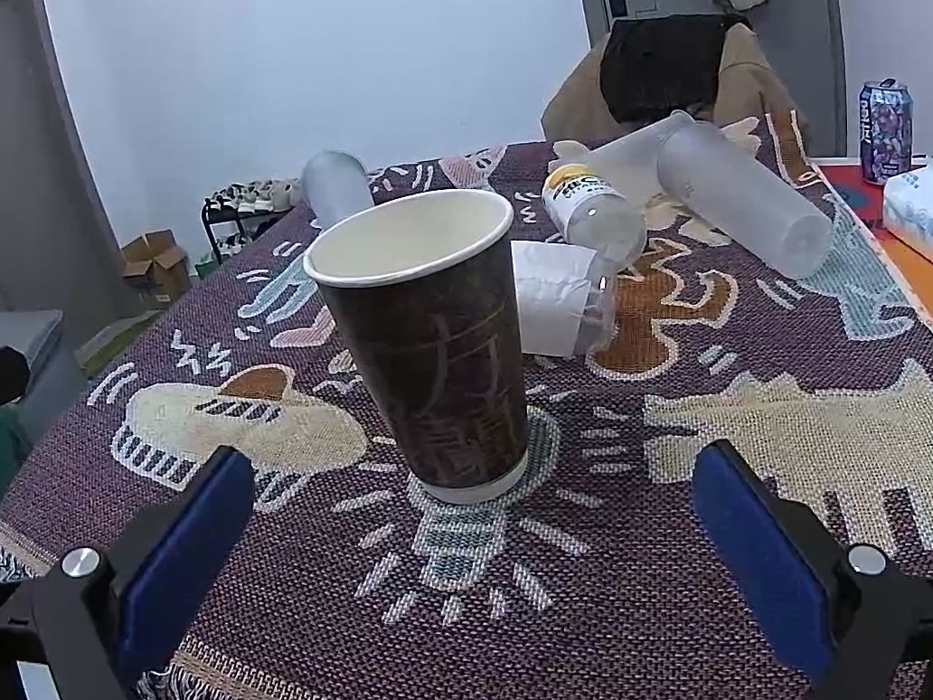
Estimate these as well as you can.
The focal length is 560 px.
**Question:** After a 180-degree roll of the camera about its lens axis, is the plastic bottle at pixel (589, 211) pictured to the left or right of the dark paper cup? Format: JSON
**Answer:** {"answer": "left"}

**Question:** Which side of the plastic bottle at pixel (589, 211), right or left in the camera view, faces away from the dark paper cup? Format: JSON
**Answer:** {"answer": "right"}

**Question:** If a fog effect that thickens with distance were added to this image, which of the dark paper cup or the plastic bottle at pixel (589, 211) would look more washed out? Format: JSON
**Answer:** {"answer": "the plastic bottle"}

